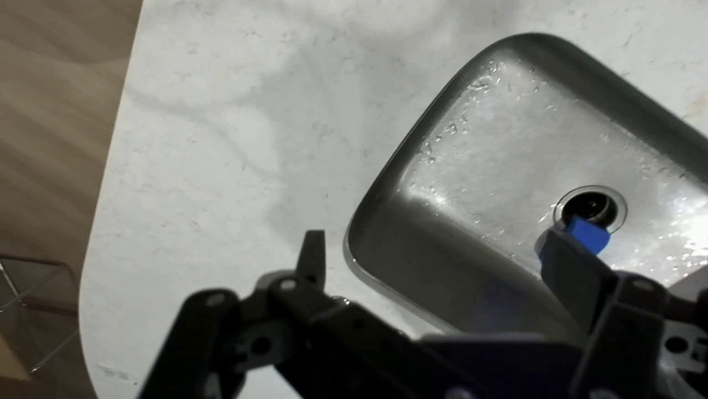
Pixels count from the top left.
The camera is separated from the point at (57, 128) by 2.00m.
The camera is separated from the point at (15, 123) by 2.05m.
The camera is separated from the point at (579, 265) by 0.14m.
